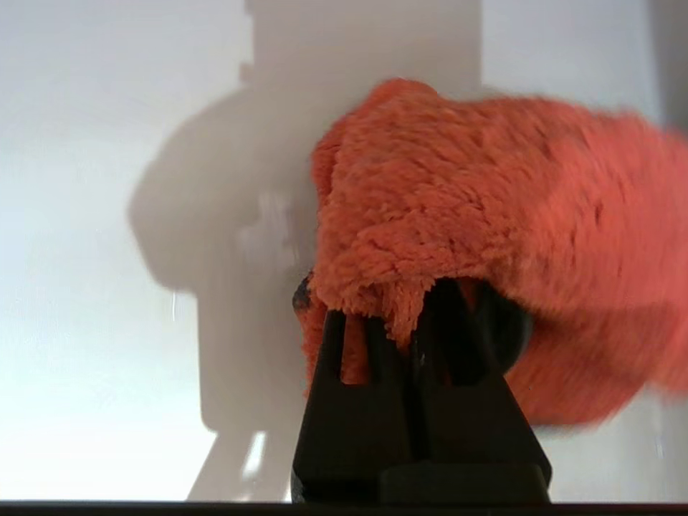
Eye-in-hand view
(1) What is the depth value of the pale counter seen at (30, 251)? Measure in inches. A rough figure will do.
Solution: approximately 6 inches
(2) Less than 3 inches between the lens and the surface at (300, 26)?
Solution: no
(3) Report the depth value at the surface at (154, 330). Measure in inches. A rough figure will do.
Solution: approximately 6 inches
(4) Give the depth of the surface at (104, 406) relative to the camera. Measure in inches. A rough figure will do.
Solution: approximately 6 inches
(5) what's the real distance the surface at (104, 406) to the surface at (300, 26)
Measure in inches. A rough figure will do.
Solution: approximately 5 inches
(6) depth from camera for the surface at (180, 97)
Measure in inches. A rough figure will do.
Solution: approximately 6 inches
(7) Work out how far the surface at (77, 398) is from the camera's viewpoint. Measure in inches. A rough figure will do.
Solution: approximately 6 inches
